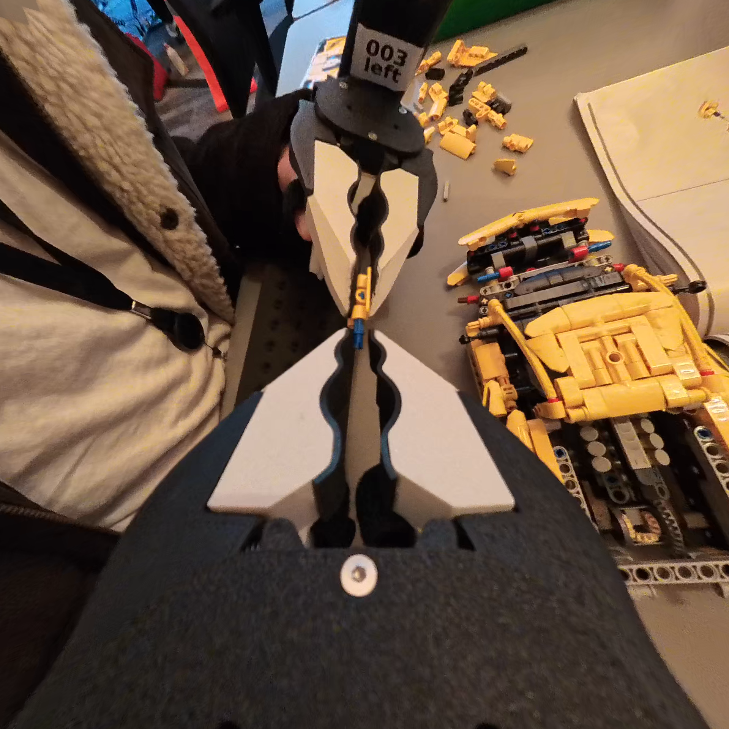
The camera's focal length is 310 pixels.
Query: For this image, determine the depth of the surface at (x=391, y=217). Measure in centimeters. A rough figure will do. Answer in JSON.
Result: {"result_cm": 17}
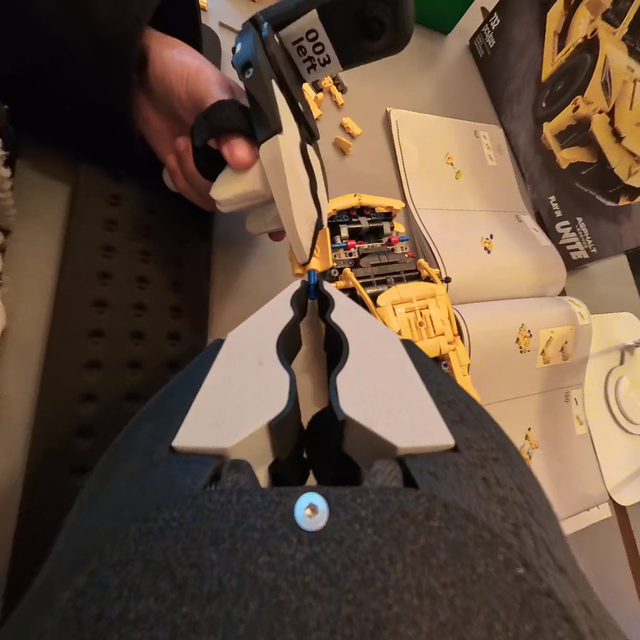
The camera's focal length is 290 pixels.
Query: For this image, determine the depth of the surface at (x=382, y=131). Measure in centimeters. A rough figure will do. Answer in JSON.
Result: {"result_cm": 35}
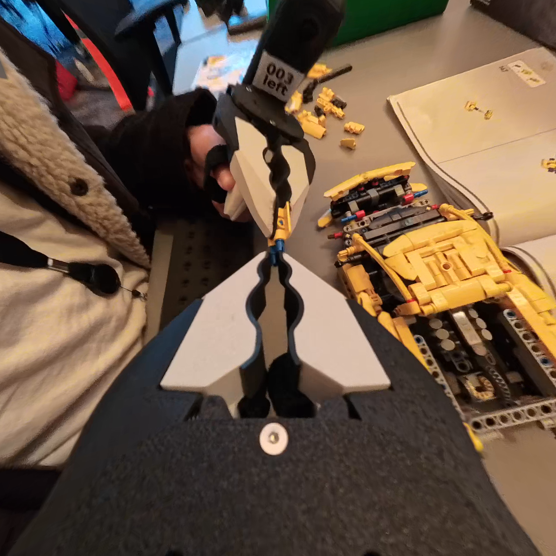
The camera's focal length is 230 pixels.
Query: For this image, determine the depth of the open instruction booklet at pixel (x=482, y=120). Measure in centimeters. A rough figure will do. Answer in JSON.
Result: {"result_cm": 28}
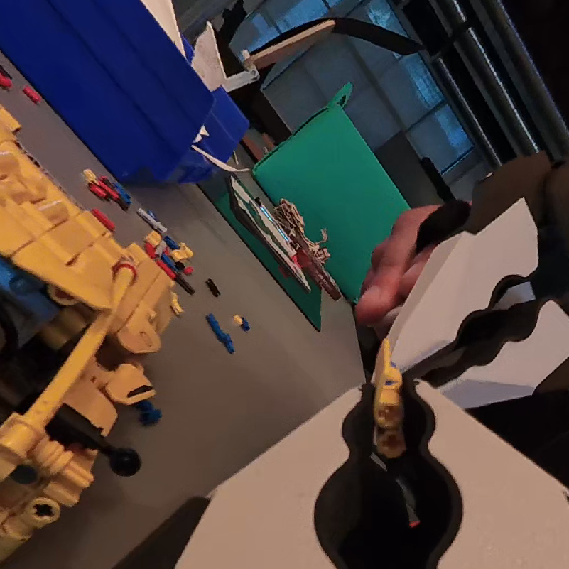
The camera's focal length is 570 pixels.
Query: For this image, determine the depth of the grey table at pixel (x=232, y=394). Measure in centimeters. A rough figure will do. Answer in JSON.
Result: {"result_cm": 39}
